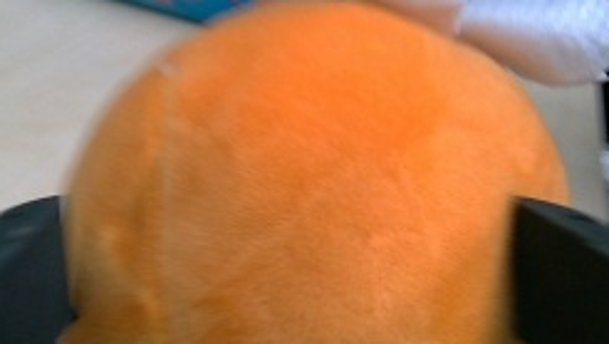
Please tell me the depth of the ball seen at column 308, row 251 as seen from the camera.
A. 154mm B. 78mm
B
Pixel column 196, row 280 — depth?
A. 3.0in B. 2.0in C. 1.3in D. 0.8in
A
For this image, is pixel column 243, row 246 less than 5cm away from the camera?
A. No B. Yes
A
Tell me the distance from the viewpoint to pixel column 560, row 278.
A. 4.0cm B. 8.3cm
B
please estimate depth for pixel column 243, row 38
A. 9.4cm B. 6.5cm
A
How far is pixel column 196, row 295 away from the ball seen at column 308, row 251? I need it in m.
0.017m.
